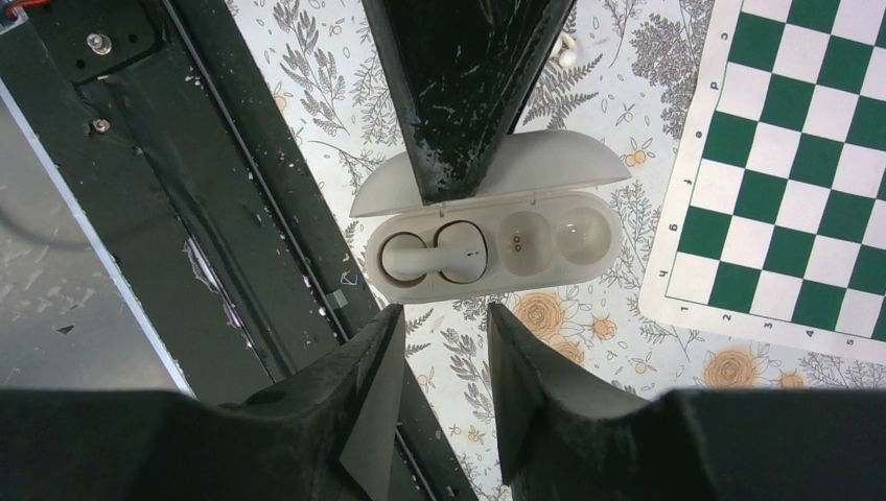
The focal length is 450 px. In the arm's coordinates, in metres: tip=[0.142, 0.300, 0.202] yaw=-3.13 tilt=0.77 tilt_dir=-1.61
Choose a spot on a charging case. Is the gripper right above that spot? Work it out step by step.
Charging case: pixel (549, 227)
Where the gripper would land: (435, 251)
Gap right in the image ≈ 0.025 m
Gap up in the image ≈ 0.029 m
Image right, in the arm's axes = (cos(yaw), sin(yaw)) = (cos(-3.13), sin(-3.13)) = (-1.000, -0.012)
Image up, in the arm's axes = (-sin(yaw), cos(yaw)) = (0.012, -1.000)
Move = gap right × image right + gap up × image up = 0.025 × (-1.000, -0.012) + 0.029 × (0.012, -1.000) = (-0.025, -0.029) m
Goal = tip + move = (0.142, 0.300) + (-0.025, -0.029) = (0.117, 0.271) m
Length of the move = √((-0.025)² + (-0.029)²) = 0.038 m
Lined up (within 0.02 m)? 0.038 ≥ 0.02, so no
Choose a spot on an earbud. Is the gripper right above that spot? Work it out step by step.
Earbud: pixel (453, 258)
Where the gripper would land: (435, 251)
Gap right in the image ≈ 0.001 m
Gap up in the image ≈ 0.022 m
Image right, in the arm's axes = (cos(yaw), sin(yaw)) = (cos(-3.13), sin(-3.13)) = (-1.000, -0.012)
Image up, in the arm's axes = (-sin(yaw), cos(yaw)) = (0.012, -1.000)
Move = gap right × image right + gap up × image up = 0.001 × (-1.000, -0.012) + 0.022 × (0.012, -1.000) = (-0.001, -0.022) m
Goal = tip + move = (0.142, 0.300) + (-0.001, -0.022) = (0.141, 0.278) m
Length of the move = √((-0.001)² + (-0.022)²) = 0.022 m
Lined up (within 0.02 m)? 0.022 ≥ 0.02, so no
